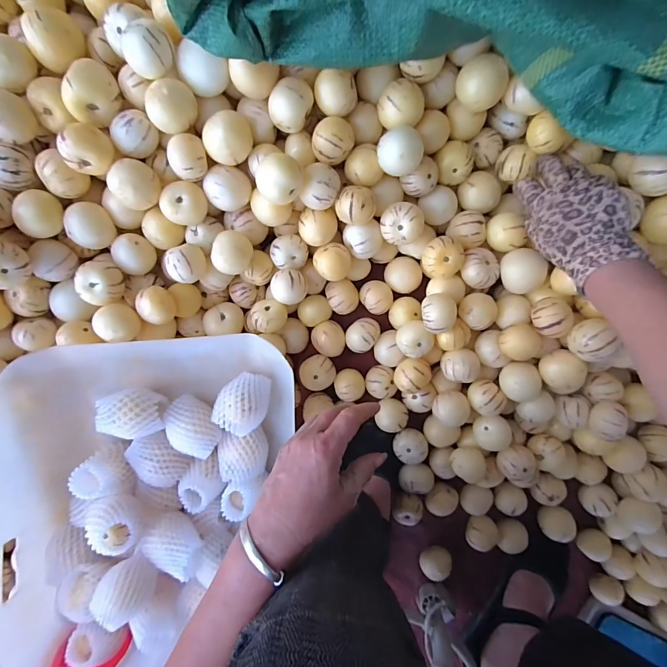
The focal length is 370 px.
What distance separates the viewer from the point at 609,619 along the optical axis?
0.541 m

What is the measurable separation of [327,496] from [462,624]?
0.478 metres

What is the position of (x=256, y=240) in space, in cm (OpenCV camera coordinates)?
(-10.2, -12.3, 48.9)

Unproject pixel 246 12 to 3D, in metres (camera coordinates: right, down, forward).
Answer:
(-0.074, -0.272, 0.314)

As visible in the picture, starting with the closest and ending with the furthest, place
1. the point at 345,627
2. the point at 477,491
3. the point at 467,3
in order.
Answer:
the point at 345,627 → the point at 467,3 → the point at 477,491

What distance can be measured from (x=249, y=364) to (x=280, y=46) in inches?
13.69

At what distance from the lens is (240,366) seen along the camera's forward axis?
1.619ft

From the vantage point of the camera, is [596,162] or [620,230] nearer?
[620,230]

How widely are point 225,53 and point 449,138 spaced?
0.858 ft

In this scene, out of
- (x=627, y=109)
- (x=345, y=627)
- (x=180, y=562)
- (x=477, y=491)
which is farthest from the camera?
(x=477, y=491)

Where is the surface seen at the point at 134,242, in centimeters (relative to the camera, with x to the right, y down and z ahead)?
(-24.4, -11.2, 45.5)

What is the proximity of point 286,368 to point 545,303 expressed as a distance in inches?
12.50

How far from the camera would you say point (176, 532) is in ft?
1.538

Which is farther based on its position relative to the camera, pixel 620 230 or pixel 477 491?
pixel 477 491

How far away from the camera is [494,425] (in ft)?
1.618

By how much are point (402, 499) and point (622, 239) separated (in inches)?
16.51

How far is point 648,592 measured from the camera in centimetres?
53.5

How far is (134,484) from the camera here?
504 millimetres

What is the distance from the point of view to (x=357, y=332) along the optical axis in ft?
1.681

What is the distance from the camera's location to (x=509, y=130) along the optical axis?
0.451m

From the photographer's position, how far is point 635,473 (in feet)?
1.588

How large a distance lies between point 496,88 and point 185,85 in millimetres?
332
